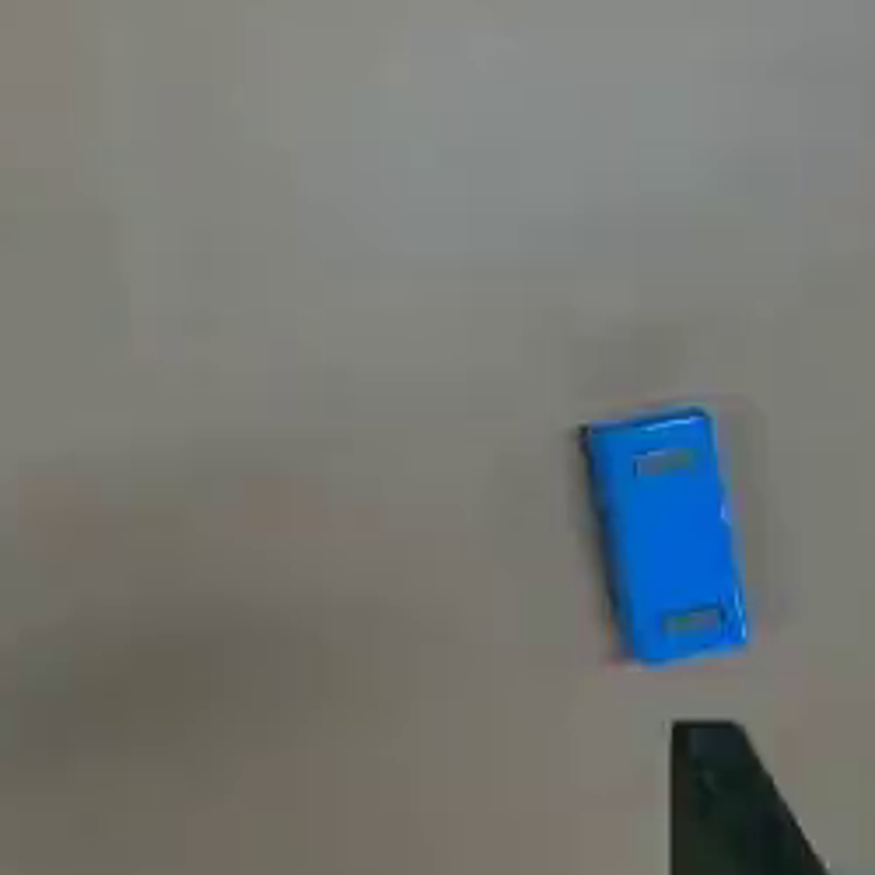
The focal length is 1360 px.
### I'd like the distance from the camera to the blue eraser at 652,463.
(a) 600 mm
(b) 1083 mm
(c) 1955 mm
(a) 600 mm

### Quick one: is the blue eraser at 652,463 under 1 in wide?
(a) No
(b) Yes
(a) No

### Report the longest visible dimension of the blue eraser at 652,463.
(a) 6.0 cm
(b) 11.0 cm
(b) 11.0 cm

